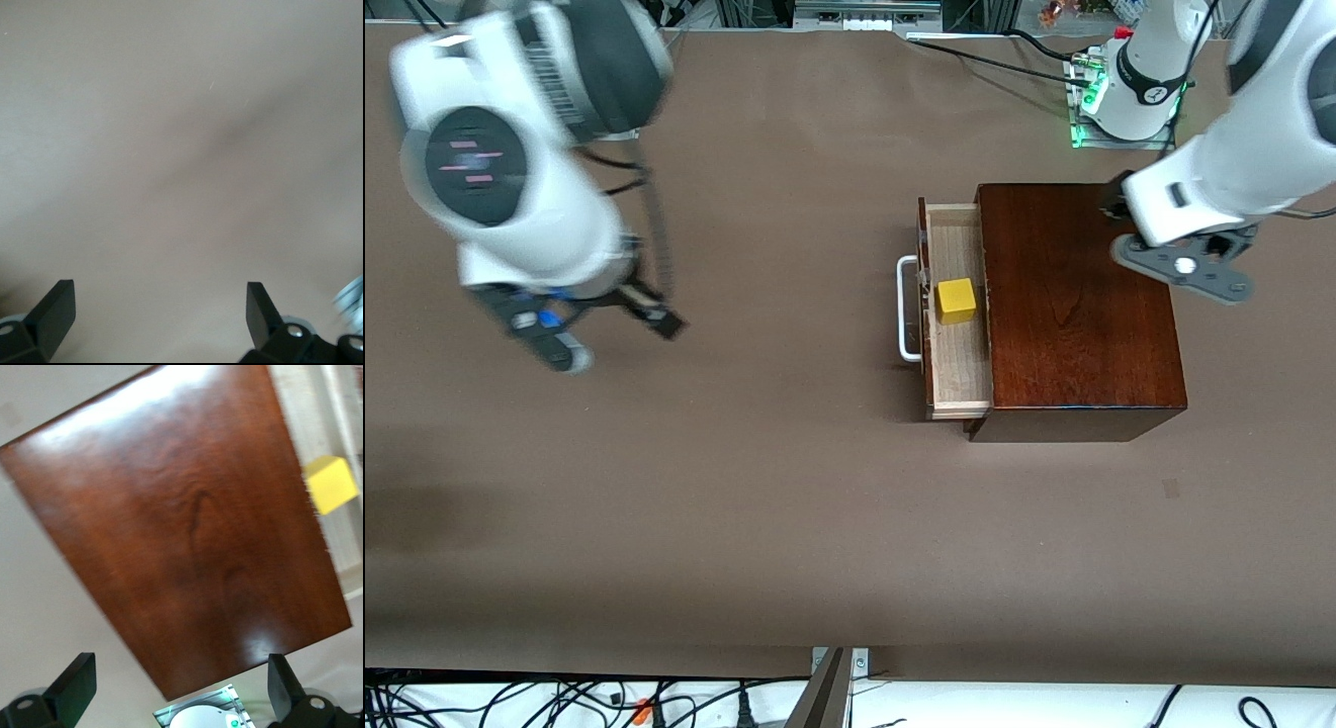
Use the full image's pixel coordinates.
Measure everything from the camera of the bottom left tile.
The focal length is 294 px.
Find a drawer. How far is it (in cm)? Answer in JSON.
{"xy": [350, 555], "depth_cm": 41.2}
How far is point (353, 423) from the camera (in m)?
0.307
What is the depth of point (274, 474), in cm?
28.3
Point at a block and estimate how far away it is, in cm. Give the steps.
Pixel: (332, 484)
Endpoints: (319, 457), (340, 505)
Span in the image = √((340 - 319)² + (505 - 457)²) = 52 px
Actual span ≈ 6.5 cm
Distance from the camera = focal length · actual span / span in the image = 294 · 6.5 / 52 = 36.8 cm
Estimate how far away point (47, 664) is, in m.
0.590
